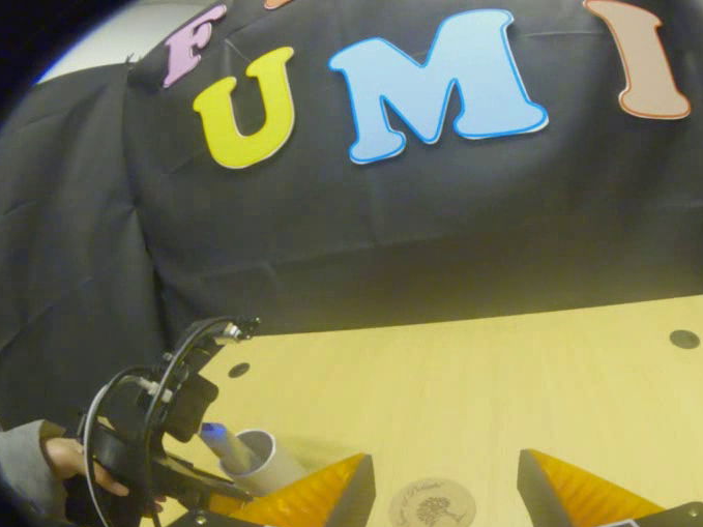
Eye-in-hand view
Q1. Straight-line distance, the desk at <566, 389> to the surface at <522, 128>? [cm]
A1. 45.2

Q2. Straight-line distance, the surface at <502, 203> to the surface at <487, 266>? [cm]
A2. 13.2

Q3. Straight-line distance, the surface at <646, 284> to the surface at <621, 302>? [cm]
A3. 6.5

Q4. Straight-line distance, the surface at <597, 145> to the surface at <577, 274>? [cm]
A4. 26.3

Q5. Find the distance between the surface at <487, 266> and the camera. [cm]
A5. 55.4

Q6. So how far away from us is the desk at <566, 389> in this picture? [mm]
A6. 324

